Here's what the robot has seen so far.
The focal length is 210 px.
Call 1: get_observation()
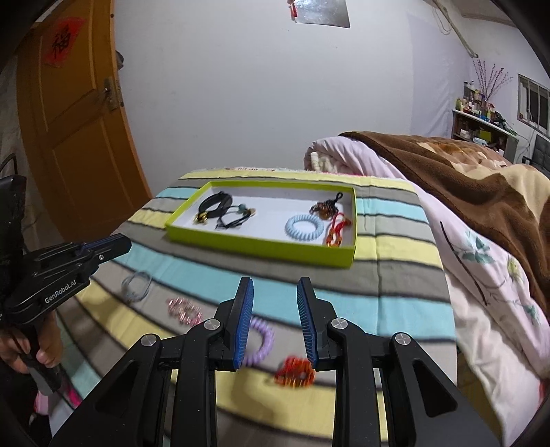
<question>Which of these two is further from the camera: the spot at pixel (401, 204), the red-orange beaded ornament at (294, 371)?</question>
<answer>spot at pixel (401, 204)</answer>
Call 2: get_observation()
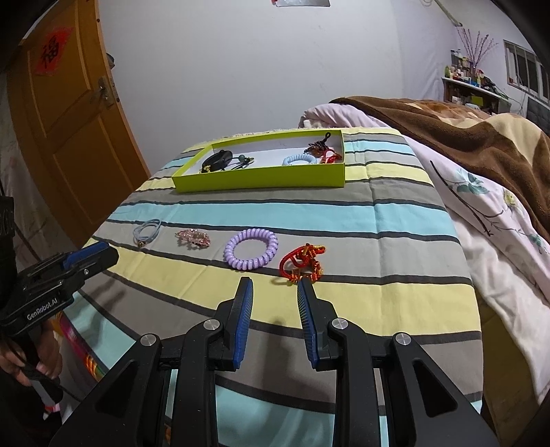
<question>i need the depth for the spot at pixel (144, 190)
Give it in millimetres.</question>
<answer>404</answer>
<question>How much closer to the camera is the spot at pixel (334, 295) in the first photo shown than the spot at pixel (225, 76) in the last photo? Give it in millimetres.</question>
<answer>814</answer>
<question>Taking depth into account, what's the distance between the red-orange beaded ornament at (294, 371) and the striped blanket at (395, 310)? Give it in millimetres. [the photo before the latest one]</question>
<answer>121</answer>
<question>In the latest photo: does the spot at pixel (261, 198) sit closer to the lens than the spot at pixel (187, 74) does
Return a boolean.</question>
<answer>True</answer>
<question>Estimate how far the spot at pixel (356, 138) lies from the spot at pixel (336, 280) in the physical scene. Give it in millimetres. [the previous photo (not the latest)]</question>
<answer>604</answer>
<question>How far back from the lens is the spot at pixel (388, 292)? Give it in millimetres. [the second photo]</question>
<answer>145</answer>
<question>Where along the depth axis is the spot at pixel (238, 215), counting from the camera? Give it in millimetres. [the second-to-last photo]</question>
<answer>354</answer>
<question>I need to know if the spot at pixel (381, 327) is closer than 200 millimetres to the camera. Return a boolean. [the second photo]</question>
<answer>True</answer>
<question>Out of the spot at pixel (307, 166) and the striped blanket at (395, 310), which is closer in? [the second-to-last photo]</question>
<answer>striped blanket at (395, 310)</answer>
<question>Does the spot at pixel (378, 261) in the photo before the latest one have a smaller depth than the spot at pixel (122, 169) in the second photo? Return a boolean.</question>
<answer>True</answer>
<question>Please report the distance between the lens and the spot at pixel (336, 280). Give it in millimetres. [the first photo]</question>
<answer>229</answer>
